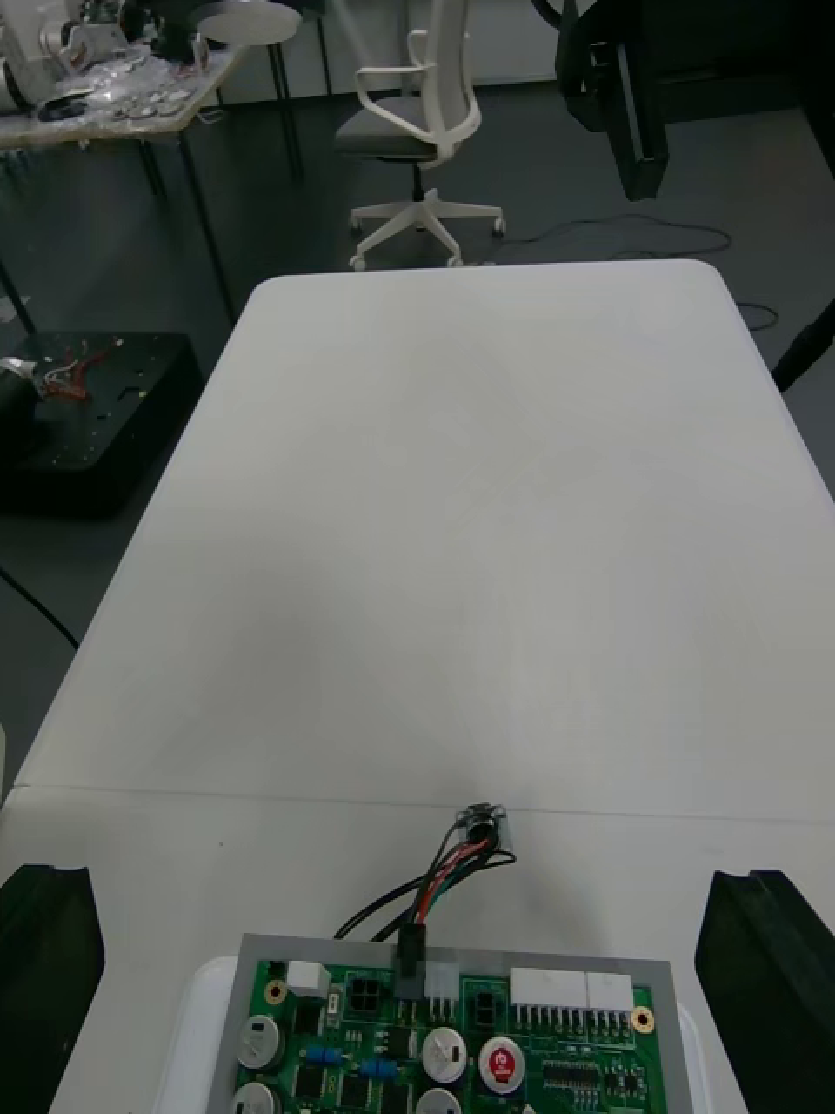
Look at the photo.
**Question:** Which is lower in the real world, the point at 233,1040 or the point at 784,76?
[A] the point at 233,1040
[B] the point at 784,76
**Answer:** A

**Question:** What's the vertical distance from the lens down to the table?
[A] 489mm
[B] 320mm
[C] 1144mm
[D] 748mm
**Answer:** A

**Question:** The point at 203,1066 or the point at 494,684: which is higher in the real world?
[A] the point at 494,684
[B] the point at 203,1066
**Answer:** B

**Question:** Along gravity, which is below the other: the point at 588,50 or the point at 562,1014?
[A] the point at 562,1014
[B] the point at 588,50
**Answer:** A

